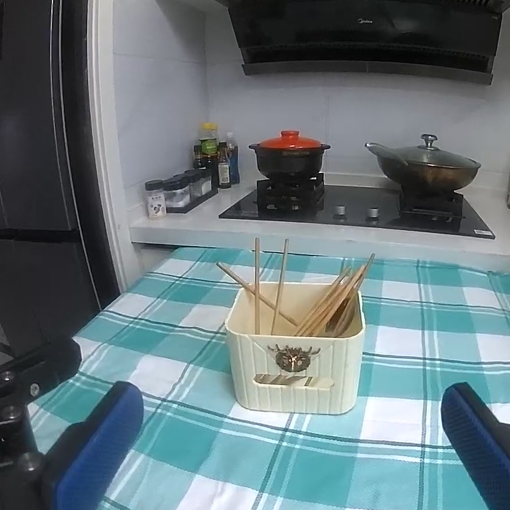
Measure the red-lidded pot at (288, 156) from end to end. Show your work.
Actual size ≈ 20.9 cm
Edge pixels: (258, 169), (323, 144)
Apparent size = √((323 − 258)² + (169 − 144)²) = 70 px
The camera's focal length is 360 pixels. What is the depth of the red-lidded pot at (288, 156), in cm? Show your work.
Depth = focal length × actual size ÷ apparent size = 360 × 20.9 ÷ 70 = 107.5 cm
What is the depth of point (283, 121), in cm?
128.0
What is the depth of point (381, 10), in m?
0.86
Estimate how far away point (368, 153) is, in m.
1.26
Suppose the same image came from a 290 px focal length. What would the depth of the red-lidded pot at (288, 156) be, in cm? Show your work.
Depth = focal length × actual size ÷ apparent size = 290 × 20.9 ÷ 70 = 86.6 cm
